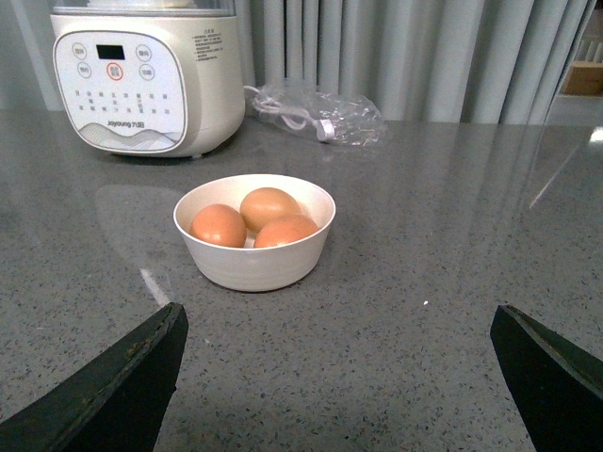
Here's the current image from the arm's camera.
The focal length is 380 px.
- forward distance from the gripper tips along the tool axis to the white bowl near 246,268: 123 mm.
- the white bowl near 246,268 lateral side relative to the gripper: Left.
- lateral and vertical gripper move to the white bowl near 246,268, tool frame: 45 mm to the left; 74 mm down.
